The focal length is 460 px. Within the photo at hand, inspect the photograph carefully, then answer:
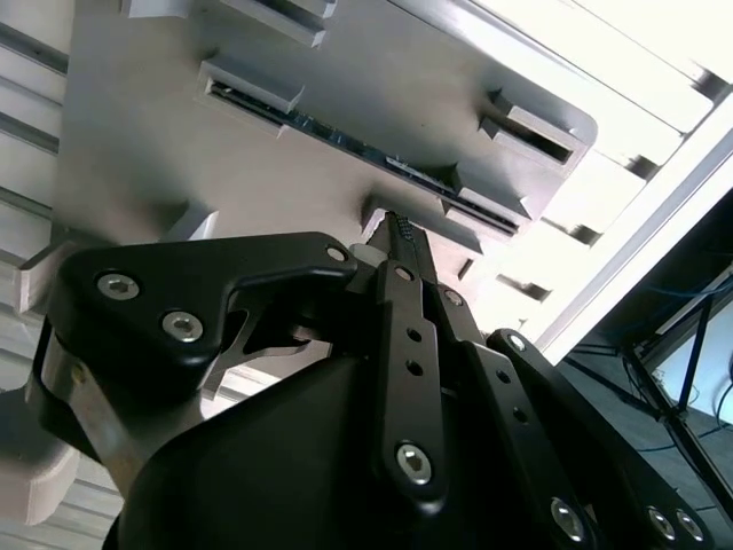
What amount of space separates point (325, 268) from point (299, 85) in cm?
11.3

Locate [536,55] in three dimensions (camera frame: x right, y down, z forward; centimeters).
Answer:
(7.0, -8.8, 18.4)

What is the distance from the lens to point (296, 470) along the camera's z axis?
65mm

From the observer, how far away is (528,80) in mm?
186

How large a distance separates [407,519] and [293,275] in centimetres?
5.8

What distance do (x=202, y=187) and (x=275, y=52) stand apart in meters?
0.07

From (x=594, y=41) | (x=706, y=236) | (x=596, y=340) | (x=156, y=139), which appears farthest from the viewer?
(x=596, y=340)

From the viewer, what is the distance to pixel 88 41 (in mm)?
185

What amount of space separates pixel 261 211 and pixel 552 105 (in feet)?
0.46

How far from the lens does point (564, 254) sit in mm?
234

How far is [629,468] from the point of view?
8.8cm

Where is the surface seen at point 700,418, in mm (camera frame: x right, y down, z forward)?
(1048, 461, 1402)

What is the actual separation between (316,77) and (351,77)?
0.01 metres

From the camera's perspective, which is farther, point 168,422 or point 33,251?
point 33,251

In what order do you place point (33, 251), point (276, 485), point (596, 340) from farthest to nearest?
point (596, 340)
point (33, 251)
point (276, 485)

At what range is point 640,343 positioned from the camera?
3.797ft

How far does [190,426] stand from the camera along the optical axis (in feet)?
0.24

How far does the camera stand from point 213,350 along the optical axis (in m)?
0.07

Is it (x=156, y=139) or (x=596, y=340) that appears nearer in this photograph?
(x=156, y=139)

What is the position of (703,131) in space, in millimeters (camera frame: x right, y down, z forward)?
(150, -62, 199)

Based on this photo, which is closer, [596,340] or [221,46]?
[221,46]

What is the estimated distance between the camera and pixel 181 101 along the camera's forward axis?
195mm

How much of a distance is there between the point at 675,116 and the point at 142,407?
0.751 feet
